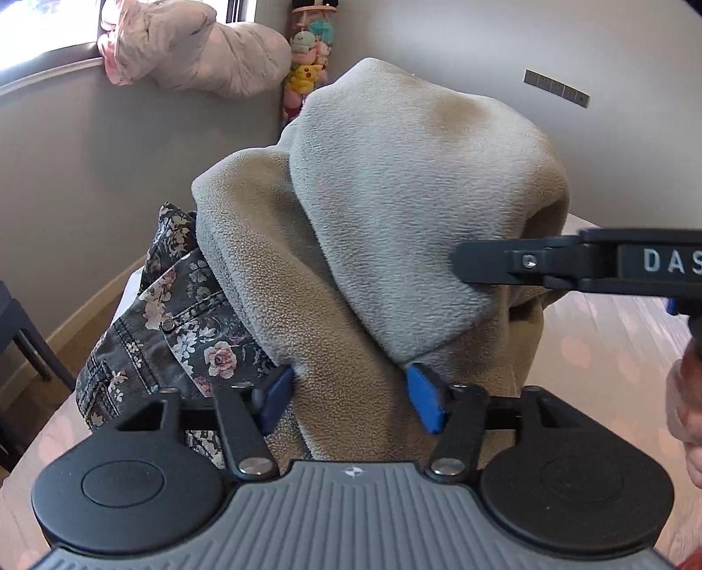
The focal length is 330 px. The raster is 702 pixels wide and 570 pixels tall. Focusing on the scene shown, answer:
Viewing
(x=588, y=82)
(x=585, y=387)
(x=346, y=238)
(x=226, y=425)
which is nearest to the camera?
(x=226, y=425)

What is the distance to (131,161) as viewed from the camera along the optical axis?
0.891m

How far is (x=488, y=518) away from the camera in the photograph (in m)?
0.048

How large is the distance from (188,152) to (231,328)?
1.307 meters

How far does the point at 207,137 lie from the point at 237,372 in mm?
1412

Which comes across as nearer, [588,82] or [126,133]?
[126,133]

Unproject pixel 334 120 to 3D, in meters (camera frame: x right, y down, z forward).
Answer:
(-0.012, -0.112, 0.182)

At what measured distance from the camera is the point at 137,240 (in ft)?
3.521

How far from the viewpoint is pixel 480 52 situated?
4.387ft

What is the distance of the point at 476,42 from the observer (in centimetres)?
130.5

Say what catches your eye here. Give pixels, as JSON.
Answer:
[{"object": "beige fleece garment", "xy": [395, 211]}]

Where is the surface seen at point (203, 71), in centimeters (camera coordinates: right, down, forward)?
(-54.8, -83.8, 88.6)

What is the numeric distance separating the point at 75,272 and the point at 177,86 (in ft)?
2.388

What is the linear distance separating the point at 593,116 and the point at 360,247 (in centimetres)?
208.5

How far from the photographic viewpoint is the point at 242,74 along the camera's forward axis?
1.111 meters

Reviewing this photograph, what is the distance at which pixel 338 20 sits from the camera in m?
1.390

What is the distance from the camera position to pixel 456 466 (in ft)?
0.204

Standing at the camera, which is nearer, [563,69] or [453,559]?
[453,559]
